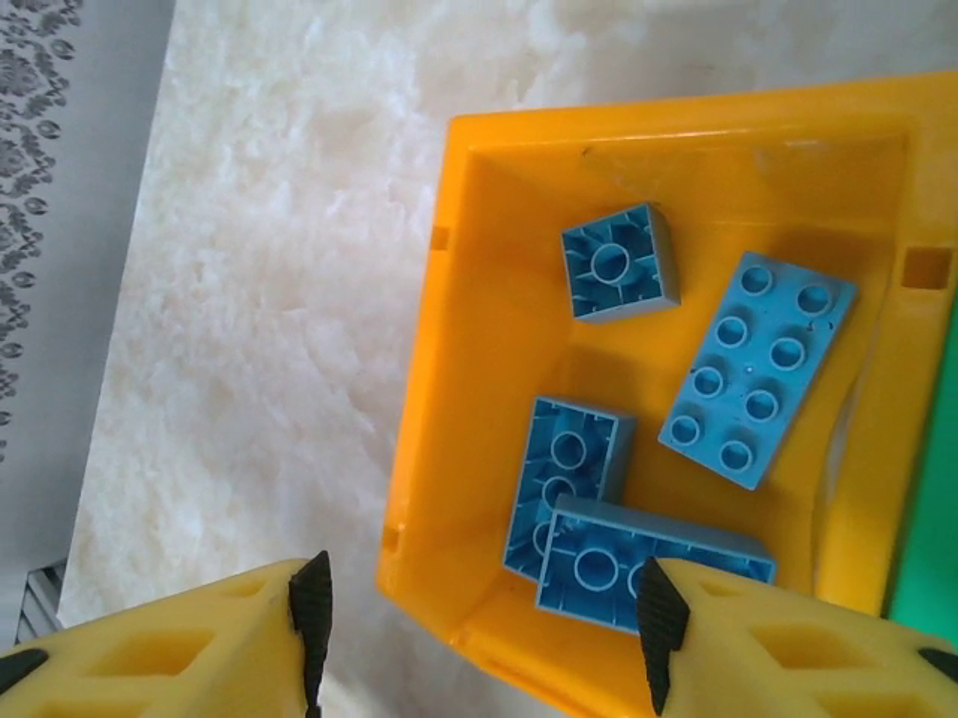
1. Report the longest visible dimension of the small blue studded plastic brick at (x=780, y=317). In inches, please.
Approx. 2.5 inches
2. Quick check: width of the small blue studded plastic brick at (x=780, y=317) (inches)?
Approx. 1.2 inches
